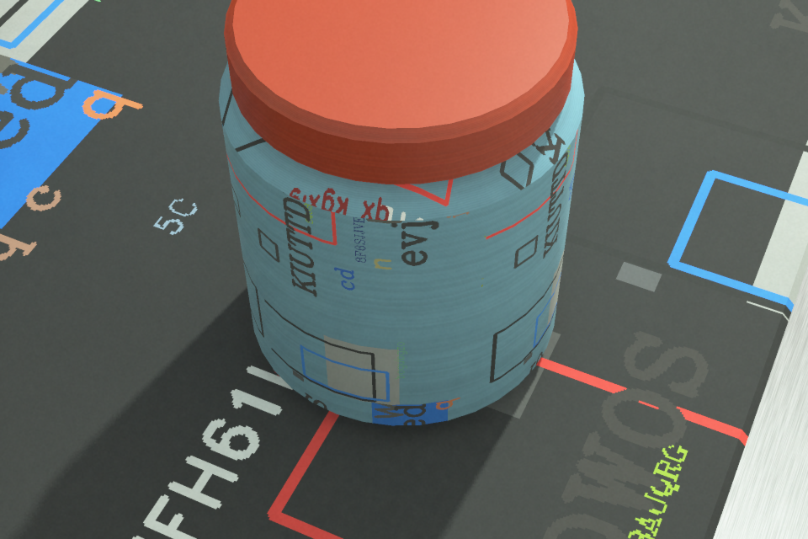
distance from camera to the jar at column 401, row 194: 25.1 cm.
the spot at pixel column 234, row 256 depth value: 35.0 cm.
line length the spot at pixel column 234, row 256 to the spot at pixel column 311, row 241: 9.1 cm.
depth reading for the spot at pixel column 401, row 8: 26.3 cm.
the spot at pixel column 497, row 5 depth estimate: 26.4 cm.
Euclidean the spot at pixel column 497, row 5–the jar at column 401, row 194: 4.6 cm.
the spot at pixel column 566, row 133 ↔ the spot at pixel column 261, row 144 distance: 6.3 cm.
viewer distance to the spot at pixel column 311, row 241: 26.3 cm.
